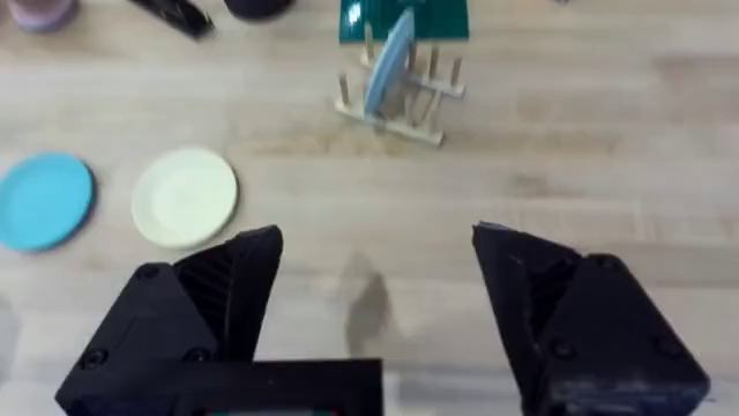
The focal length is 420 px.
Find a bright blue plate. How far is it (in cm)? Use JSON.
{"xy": [45, 200], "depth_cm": 46.7}
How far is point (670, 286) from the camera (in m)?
0.41
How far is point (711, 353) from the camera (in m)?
0.39
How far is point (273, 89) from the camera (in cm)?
50.8
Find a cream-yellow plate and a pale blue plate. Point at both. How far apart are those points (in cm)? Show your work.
Cream-yellow plate: at (186, 195), depth ≈ 46.1 cm
Pale blue plate: at (389, 62), depth ≈ 38.7 cm
Gap across the image ≈ 25.0 cm
Depth gap = 46.1 - 38.7 = 7.4 cm
Distance = √(gap across the image² + depth gap²) = √(25.0² + 7.4²) = 26.1 cm
